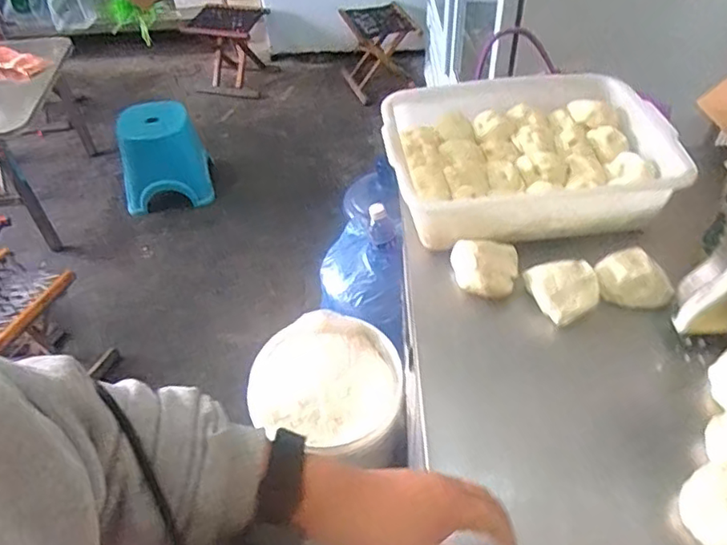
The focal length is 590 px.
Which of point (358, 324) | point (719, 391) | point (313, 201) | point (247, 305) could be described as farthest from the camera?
point (313, 201)

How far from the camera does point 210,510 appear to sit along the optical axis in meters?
0.348

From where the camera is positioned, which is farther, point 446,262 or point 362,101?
point 362,101

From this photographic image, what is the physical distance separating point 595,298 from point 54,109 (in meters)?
2.312

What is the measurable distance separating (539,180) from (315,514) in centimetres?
52.2

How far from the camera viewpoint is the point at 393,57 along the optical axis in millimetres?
2635

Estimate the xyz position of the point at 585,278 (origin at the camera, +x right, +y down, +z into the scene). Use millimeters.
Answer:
(244, 7, 649)

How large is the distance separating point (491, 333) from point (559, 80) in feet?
1.278

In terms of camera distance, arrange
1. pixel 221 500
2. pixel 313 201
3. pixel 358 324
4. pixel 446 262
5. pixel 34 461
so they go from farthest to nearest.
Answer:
pixel 313 201
pixel 358 324
pixel 446 262
pixel 221 500
pixel 34 461

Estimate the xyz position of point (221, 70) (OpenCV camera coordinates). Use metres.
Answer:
(-0.659, -0.940, 2.743)

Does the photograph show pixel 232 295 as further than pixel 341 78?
No

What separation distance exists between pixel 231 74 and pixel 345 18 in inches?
24.14

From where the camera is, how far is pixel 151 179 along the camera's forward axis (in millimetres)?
2029

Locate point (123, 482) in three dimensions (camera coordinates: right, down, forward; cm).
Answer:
(-13.2, 11.5, 32.4)

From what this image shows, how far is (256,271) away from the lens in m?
1.789

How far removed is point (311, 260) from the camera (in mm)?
1802

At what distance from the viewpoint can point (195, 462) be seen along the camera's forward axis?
34.7cm

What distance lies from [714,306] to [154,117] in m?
1.784

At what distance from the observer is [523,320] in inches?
28.27

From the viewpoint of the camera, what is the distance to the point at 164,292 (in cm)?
179.5

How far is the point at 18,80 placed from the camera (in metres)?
1.813

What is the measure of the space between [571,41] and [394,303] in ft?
2.369

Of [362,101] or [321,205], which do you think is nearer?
[321,205]
